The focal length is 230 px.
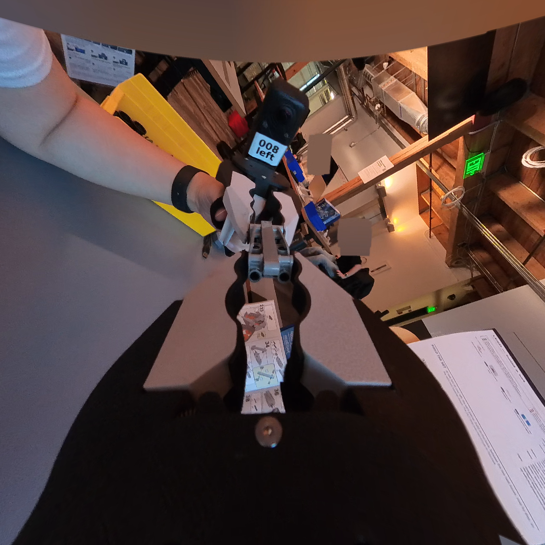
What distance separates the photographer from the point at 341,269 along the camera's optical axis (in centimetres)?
271.3

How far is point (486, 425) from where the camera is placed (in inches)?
14.95

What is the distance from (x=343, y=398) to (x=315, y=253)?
2.57 m

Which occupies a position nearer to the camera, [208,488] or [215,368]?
[208,488]

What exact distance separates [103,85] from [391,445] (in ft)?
6.23

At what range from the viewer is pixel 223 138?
3457 mm

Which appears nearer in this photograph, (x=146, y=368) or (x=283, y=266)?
(x=146, y=368)

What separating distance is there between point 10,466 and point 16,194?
0.943 feet

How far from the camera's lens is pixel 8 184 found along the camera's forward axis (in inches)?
10.83

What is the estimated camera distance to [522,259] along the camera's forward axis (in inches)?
159.14

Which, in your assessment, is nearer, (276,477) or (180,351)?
(276,477)

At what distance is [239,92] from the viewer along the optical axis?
63.16 inches

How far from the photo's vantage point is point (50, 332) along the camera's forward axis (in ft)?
0.82

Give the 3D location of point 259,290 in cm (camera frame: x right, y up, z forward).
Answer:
(-4.0, -5.6, 72.5)

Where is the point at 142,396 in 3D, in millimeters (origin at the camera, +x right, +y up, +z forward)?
(-35, -33, 61)

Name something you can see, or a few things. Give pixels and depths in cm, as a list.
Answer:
- printed sheet [486, 413]: 39.0 cm
- yellow bin [159, 123]: 52.8 cm
- building booklet [262, 354]: 42.7 cm
- black wristband [182, 188]: 30.5 cm

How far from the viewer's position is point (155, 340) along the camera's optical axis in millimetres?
77

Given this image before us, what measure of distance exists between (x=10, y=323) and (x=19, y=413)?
0.279 ft
